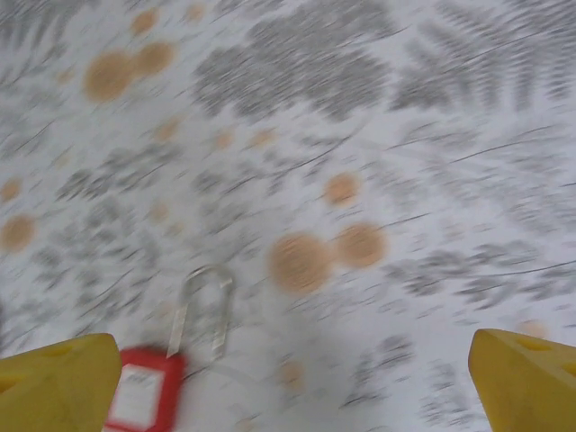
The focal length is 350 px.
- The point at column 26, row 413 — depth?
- 6.4 centimetres.
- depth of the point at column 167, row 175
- 25.6 centimetres.
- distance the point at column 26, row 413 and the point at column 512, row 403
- 10.0 centimetres.
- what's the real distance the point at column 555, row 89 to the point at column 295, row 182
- 17.5 centimetres.
